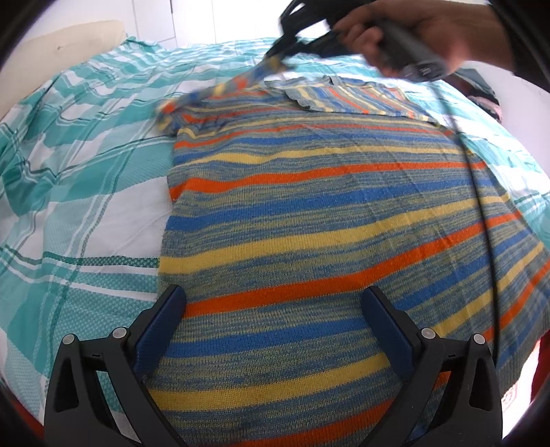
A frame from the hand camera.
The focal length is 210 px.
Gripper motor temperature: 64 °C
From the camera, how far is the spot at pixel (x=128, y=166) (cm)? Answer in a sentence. I'd estimate 17.6cm.
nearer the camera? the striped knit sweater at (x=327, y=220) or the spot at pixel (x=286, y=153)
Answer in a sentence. The nearer one is the striped knit sweater at (x=327, y=220).
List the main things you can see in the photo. striped sweater, bed with patterned cover, gripper fingers, person's hand, handheld device
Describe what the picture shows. A striped knit garment in blue, orange and yellow lies on a bed with a teal and white cover, while a person's hand holds a dark device above it and two black gripper fingers show at the bottom.
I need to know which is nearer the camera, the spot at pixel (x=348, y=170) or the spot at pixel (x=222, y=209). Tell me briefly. The spot at pixel (x=222, y=209).
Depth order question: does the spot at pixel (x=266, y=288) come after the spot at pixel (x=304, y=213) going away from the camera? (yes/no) no
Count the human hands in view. one
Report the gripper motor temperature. The gripper motor temperature is 64 °C.
